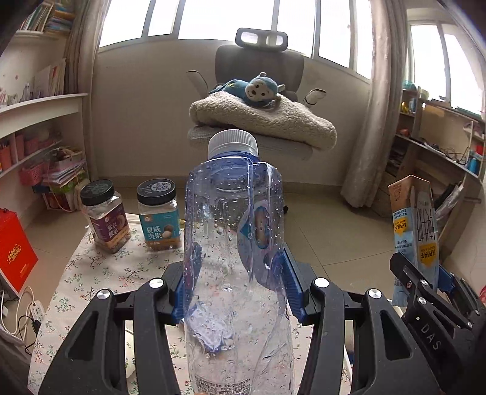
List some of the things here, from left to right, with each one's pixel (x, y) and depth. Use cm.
- plastic jar with black lid: [159, 214], 38.1 cm
- gray office chair: [255, 51], 84.0 cm
- blue monkey plush toy: [261, 91], 58.2 cm

